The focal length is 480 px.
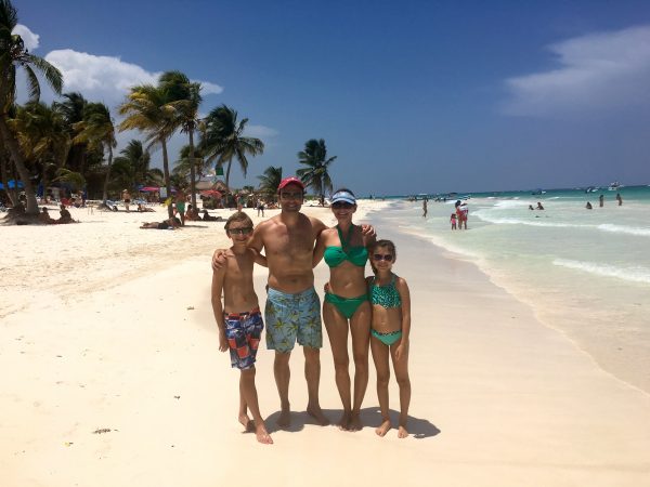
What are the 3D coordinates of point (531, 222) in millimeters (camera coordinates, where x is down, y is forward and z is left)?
(-1253, 28516, -12239)

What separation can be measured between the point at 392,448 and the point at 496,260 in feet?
35.4

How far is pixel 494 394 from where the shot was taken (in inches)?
168

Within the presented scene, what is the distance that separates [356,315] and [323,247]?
579 millimetres

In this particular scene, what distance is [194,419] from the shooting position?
3.72m

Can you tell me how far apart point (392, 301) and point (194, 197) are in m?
26.7

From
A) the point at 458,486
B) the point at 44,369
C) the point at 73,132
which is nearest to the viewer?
the point at 458,486

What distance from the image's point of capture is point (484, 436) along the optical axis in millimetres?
3518

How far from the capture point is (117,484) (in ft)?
9.37

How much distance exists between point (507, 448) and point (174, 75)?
3035 centimetres

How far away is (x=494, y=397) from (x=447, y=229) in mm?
22087

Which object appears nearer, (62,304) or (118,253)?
(62,304)

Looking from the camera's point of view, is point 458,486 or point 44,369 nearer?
point 458,486

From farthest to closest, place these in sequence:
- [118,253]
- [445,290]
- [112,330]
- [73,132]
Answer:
[73,132]
[118,253]
[445,290]
[112,330]

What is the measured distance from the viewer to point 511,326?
21.5 ft

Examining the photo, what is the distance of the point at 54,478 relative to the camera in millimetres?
2871

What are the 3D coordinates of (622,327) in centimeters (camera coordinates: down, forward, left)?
(111, 634, -392)

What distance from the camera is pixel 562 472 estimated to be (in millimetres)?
3051

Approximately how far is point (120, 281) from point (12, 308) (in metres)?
2.33

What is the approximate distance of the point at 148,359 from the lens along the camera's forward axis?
493 cm

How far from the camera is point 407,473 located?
10.0ft

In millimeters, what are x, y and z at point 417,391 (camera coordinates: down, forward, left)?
(1347, 4379, -844)

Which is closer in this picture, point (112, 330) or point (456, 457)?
point (456, 457)
